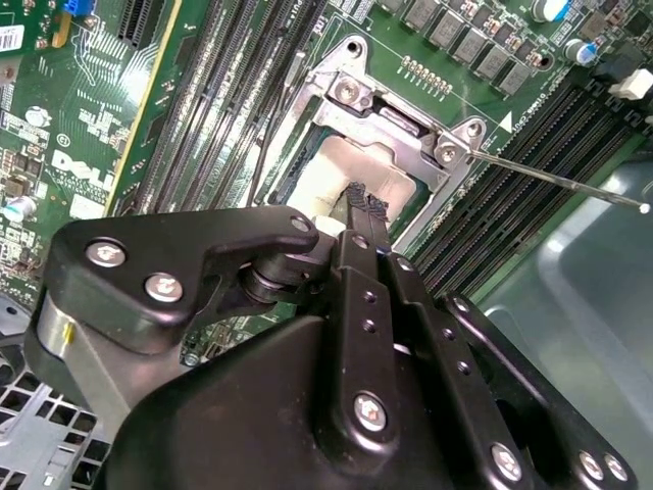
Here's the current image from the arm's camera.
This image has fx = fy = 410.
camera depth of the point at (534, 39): 5.5 in.
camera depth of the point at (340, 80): 5.7 in.
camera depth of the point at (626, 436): 4.9 in.
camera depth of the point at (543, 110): 6.0 in.
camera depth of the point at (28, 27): 4.6 in.
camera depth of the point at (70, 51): 5.6 in.
